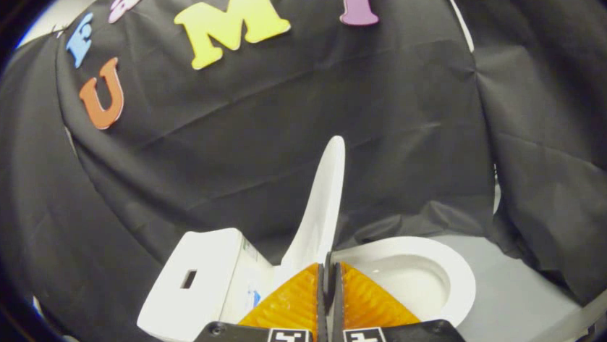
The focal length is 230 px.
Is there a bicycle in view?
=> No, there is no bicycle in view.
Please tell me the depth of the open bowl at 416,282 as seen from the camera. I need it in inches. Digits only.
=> 16.1
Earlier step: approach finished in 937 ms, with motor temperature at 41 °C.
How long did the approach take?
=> The approach took 937 ms.
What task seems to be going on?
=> It seems to involve raising or lowering the lid of a white toilet.
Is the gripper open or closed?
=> The gripper looks closed, or very nearly so.
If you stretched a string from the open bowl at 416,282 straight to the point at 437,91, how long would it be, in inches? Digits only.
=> 31.8
